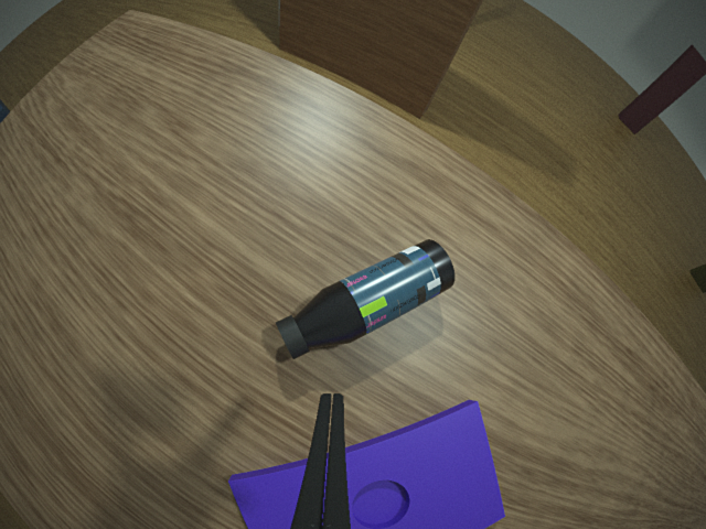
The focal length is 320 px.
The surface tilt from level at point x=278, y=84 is 0°.
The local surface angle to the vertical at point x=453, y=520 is 90°.
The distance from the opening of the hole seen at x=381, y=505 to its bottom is 1 centimeter.
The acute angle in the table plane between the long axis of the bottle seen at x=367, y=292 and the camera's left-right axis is 28°.
